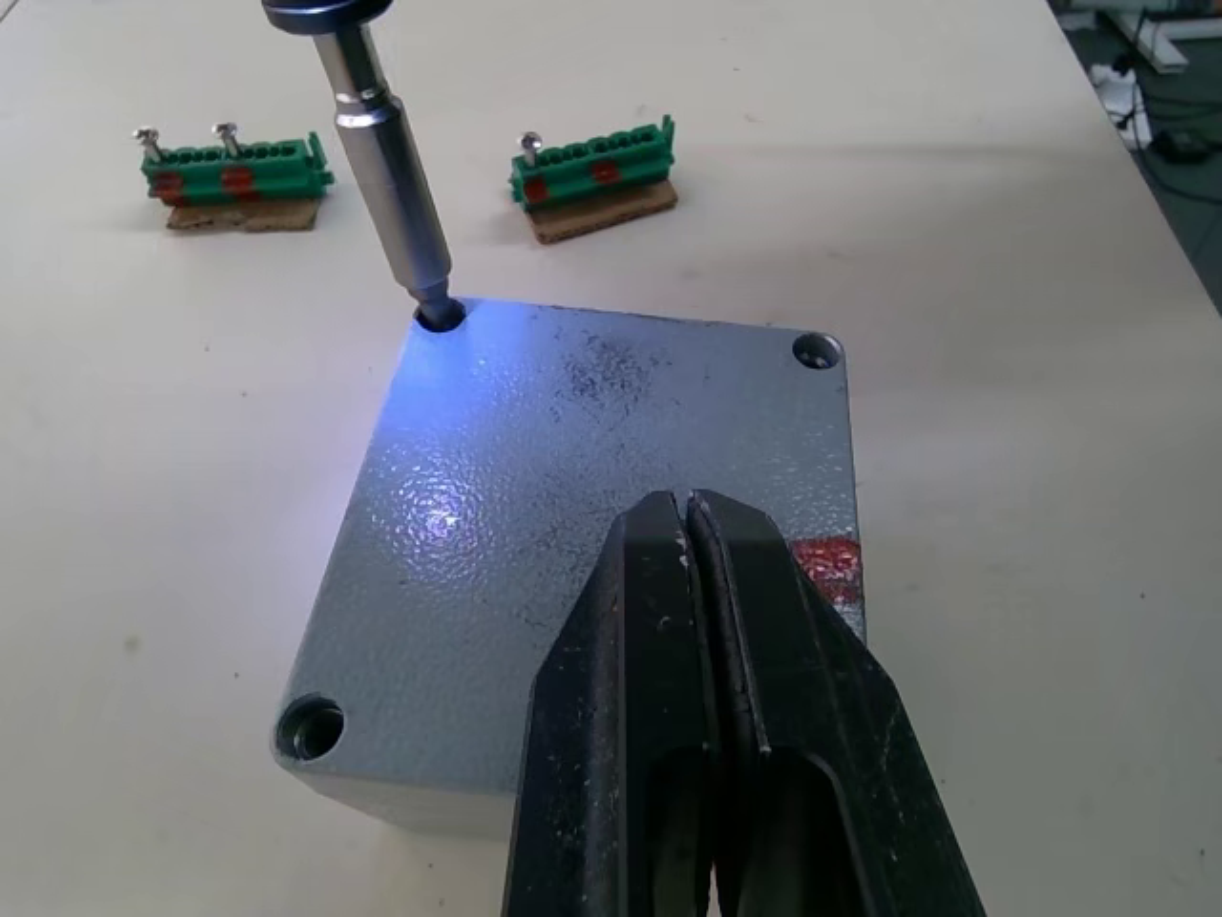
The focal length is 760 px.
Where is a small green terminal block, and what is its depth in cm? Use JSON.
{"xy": [569, 172], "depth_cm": 20.5}
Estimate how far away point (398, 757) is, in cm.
8.8
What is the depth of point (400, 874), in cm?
12.6
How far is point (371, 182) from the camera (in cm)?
11.9
